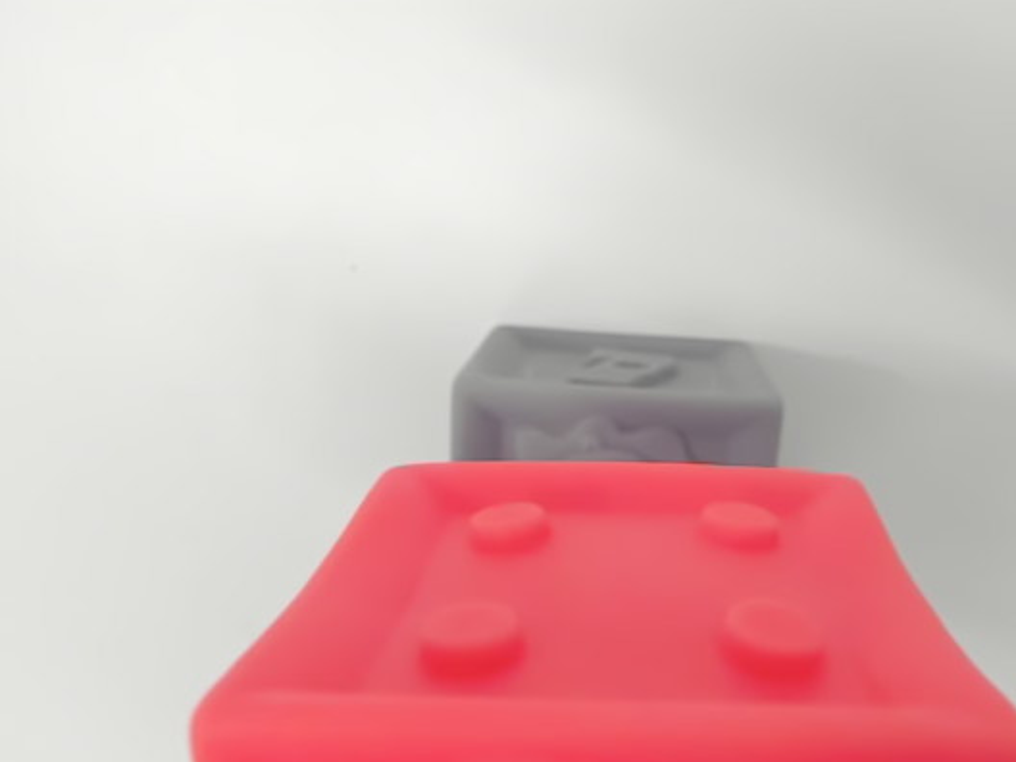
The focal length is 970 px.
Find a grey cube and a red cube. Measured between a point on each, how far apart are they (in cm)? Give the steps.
Grey cube: pixel (541, 395), depth ≈ 16.0 cm
Red cube: pixel (541, 737), depth ≈ 6.6 cm
Offset across the image ≈ 3.1 cm
Depth offset = 16.0 − 6.6 = 9.4 cm
Distance = √(offset across the image² + depth offset²) = √(3.1² + 9.4²) = 9.9 cm
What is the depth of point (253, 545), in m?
0.22
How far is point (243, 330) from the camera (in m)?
0.21
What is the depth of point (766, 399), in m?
0.16
